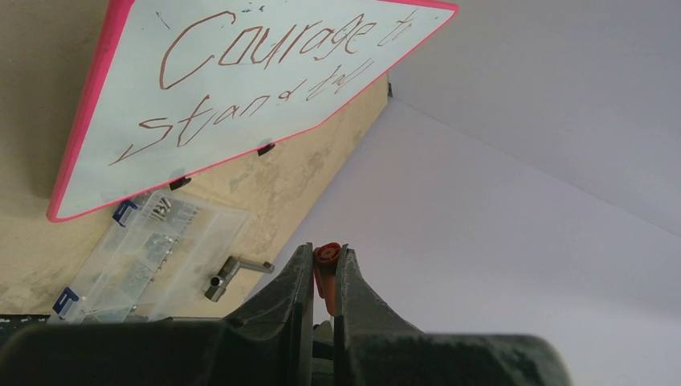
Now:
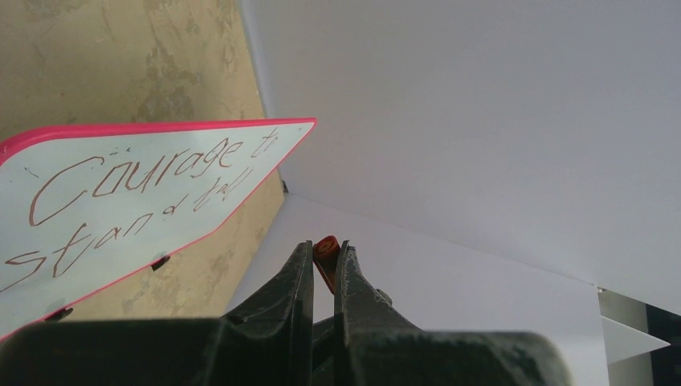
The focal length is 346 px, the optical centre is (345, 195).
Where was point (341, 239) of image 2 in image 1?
[440, 156]
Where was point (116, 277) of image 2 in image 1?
[227, 156]
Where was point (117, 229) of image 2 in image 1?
[235, 107]
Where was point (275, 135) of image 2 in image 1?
[410, 21]
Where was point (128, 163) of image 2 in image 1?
[258, 28]
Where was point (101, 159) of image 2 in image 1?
[233, 16]
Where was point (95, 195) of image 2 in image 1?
[220, 64]
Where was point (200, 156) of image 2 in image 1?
[330, 33]
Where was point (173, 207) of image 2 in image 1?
[288, 92]
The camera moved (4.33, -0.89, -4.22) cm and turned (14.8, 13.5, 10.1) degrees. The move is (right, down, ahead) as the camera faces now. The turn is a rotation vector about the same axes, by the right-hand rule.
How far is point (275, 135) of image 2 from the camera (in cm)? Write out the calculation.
Same point in image 1: (410, 21)
Lens distortion: small
Corrected for the turn = (410, 21) rotated by (-14.8, -13.5, -10.1) degrees = (305, 122)
Shift in x = 305 - 275 = 30 px
Pixels from centre = 305 - 345 = -40 px
Depth = (focal length · move right - pixels from centre · move ahead) / shift = (346 · 4.33 - (-40) · (-4.22)) / 30 = (1498.18 - 168.8) / 30 = 1329.38 / 30 = 44.3 cm
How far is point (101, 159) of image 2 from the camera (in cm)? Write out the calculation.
Same point in image 1: (233, 16)
Lens distortion: small
Corrected for the turn = (233, 16) rotated by (-14.8, -13.5, -10.1) degrees = (125, 133)
Shift in y = 133 - 159 = -26 px
Pixels from centre = 133 - 195 = -62 px
Depth = (focal length · move down - pixels from centre · move ahead) / shift = (346 · (-0.89) - (-62) · (-4.22)) / (-26) = (-307.94 - 261.64) / (-26) = -569.58 / (-26) = 21.9 cm
